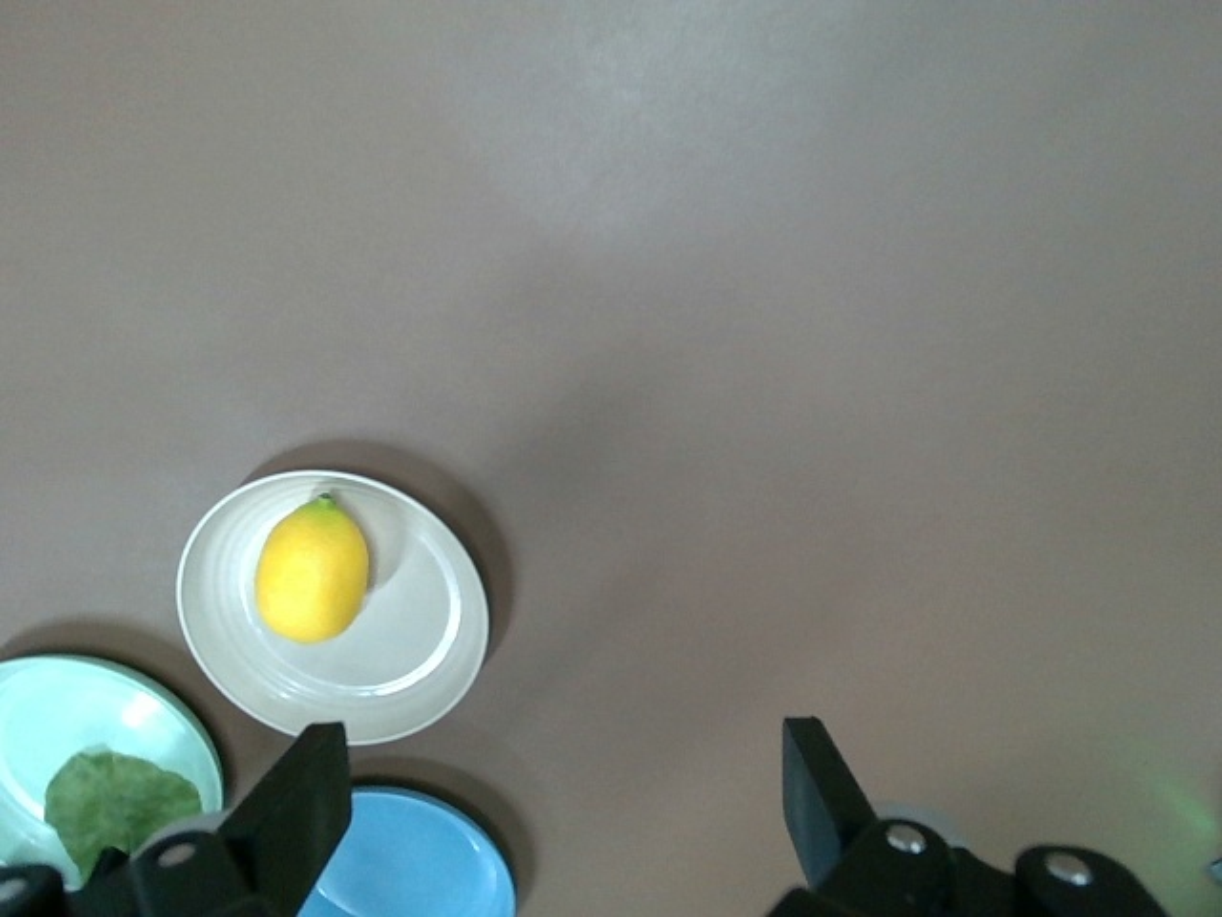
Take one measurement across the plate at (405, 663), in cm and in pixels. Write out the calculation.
True span ≈ 19.7 cm
Edge pixels: (179, 581), (488, 631)
Apparent span = √((488 - 179)² + (631 - 581)²) = 313 px
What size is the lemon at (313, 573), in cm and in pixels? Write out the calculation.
True span ≈ 7.4 cm
Edge pixels: (265, 622), (358, 529)
Apparent span = √((358 - 265)² + (622 - 529)²) = 132 px
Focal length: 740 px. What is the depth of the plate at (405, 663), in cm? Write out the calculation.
Distance = focal length × true span / apparent span = 740 × 19.7 / 313 = 46.6 cm
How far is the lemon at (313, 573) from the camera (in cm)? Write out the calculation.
Distance = focal length × true span / apparent span = 740 × 7.4 / 132 = 41.5 cm
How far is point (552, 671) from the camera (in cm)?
50.6
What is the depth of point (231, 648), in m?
0.480
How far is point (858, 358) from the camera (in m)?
0.435
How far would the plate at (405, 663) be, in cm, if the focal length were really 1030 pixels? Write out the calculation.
Distance = focal length × true span / apparent span = 1030 × 19.7 / 313 = 64.8 cm
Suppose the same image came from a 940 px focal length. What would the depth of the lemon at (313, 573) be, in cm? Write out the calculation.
Distance = focal length × true span / apparent span = 940 × 7.4 / 132 = 52.7 cm
